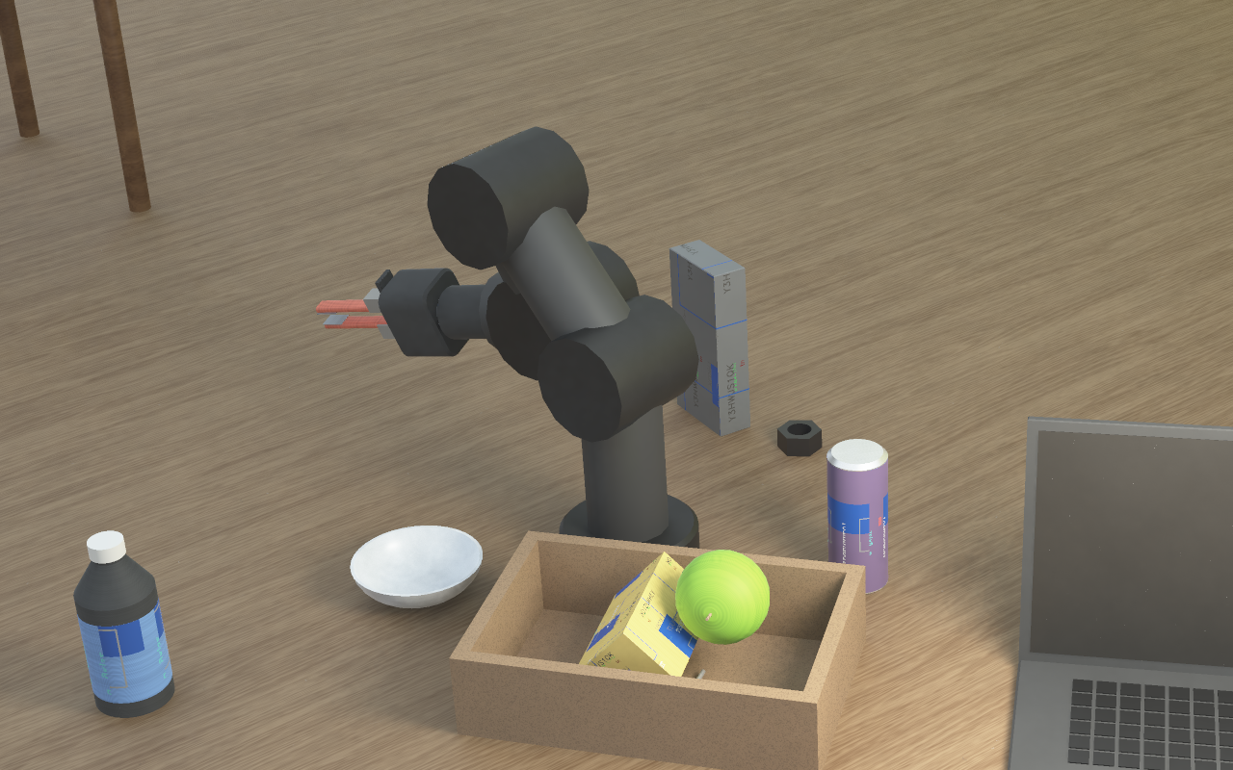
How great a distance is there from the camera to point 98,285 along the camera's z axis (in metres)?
2.617

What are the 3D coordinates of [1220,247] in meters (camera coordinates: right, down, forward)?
(0.706, -0.160, 2.522)

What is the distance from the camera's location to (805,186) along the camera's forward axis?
9.069 feet

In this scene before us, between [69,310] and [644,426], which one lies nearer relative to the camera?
[644,426]

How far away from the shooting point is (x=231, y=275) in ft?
8.592

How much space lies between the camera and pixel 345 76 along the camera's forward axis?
325.7 cm

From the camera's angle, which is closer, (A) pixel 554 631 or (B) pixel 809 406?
(A) pixel 554 631

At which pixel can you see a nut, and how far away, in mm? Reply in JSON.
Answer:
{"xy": [800, 438], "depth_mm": 2132}

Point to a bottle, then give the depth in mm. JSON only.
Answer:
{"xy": [122, 631], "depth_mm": 1775}

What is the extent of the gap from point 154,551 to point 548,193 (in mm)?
528

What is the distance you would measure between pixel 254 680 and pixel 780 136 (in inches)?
52.74

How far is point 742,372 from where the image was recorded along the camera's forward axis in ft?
7.111

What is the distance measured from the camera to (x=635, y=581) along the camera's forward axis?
1.826 metres

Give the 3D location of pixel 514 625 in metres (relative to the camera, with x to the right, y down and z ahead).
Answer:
(-0.087, 0.205, 1.843)

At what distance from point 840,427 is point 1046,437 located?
0.487 m

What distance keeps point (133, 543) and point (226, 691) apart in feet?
0.937

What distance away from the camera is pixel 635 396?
1854 millimetres

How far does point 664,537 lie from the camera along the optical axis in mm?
1952

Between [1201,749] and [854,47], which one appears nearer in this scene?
[1201,749]
